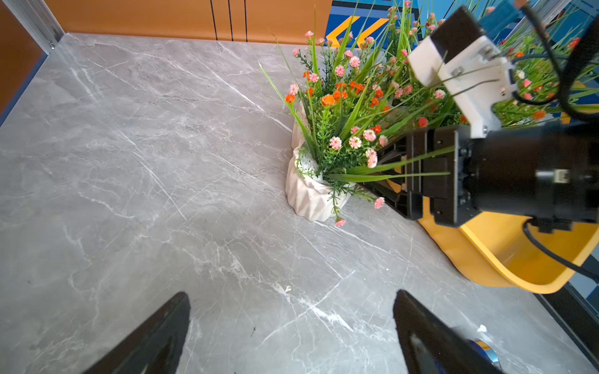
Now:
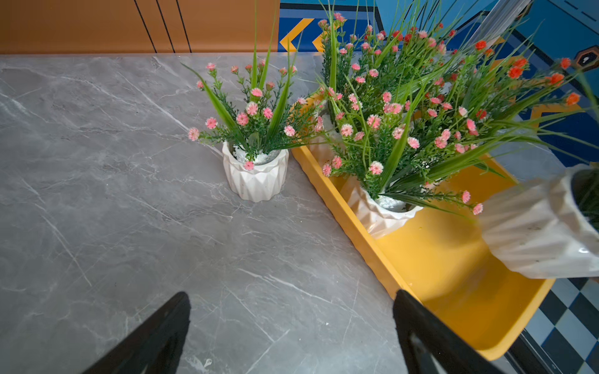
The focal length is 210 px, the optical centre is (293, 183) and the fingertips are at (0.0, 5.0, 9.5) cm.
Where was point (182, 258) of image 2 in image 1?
[259, 205]
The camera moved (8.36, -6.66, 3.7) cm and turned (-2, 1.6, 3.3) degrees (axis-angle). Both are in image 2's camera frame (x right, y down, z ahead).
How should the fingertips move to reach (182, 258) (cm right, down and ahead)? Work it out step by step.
Match in image 1: (259, 205)
Lens distortion: small
Corrected for the turn = (259, 205) rotated by (2, -1.6, -3.3) degrees = (254, 200)
Disparity in x = 254 - 182 = 72 px
Pixels from centre = 254 - 293 = -39 px
Depth = (focal length * move right - pixels from centre * move ahead) / disparity = (210 * 8.36 - (-39) * 3.7) / 72 = (1755.6 - (-144.3)) / 72 = 1899.9 / 72 = 26.4 cm
Right of the camera: about -13.9 cm
Down from the camera: about 8.9 cm
Offset = (right, down, depth) - fingertips = (-13.9, 8.9, 26.4) - (0.0, 5.0, 9.5) = (-13.9, 3.9, 16.9) cm
If I closed now, would that point be between the fingertips? no
